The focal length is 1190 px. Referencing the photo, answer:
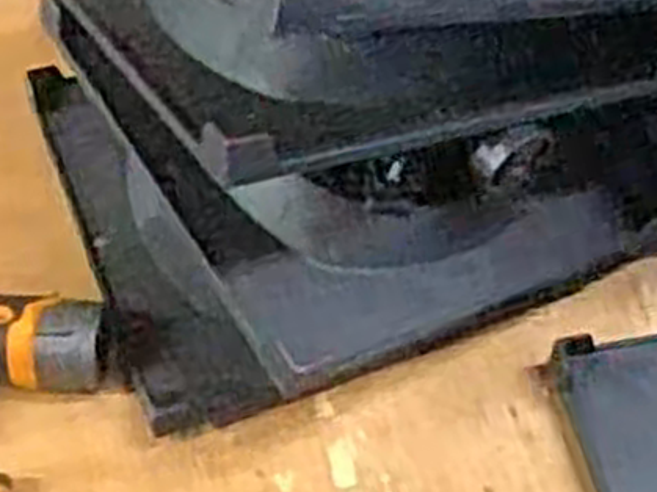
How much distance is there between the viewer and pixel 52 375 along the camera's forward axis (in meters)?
0.70

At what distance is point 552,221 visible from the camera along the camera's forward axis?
2.295ft

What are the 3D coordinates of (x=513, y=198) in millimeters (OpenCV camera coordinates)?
(101, -26, 652)

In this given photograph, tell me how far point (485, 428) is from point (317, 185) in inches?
7.46

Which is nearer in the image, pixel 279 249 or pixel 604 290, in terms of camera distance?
pixel 279 249

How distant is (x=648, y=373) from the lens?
723 mm

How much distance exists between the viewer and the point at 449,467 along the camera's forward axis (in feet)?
2.34

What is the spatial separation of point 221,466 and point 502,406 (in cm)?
17.5

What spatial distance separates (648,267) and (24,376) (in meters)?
0.41

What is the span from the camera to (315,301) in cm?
66.4

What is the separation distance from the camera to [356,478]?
2.308 feet

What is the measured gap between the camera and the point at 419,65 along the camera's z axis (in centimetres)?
63.4

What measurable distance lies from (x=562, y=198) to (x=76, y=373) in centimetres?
29.9

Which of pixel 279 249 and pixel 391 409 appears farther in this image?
pixel 391 409

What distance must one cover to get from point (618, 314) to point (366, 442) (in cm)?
19.2

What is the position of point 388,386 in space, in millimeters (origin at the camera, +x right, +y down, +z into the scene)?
(37, 87, 742)

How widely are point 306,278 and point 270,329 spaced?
3.5cm

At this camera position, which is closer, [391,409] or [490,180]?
[490,180]

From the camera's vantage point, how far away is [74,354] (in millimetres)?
691

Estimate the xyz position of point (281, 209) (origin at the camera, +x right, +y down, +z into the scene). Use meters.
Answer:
(-0.026, -0.020, 0.659)

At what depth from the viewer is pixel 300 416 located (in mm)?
724
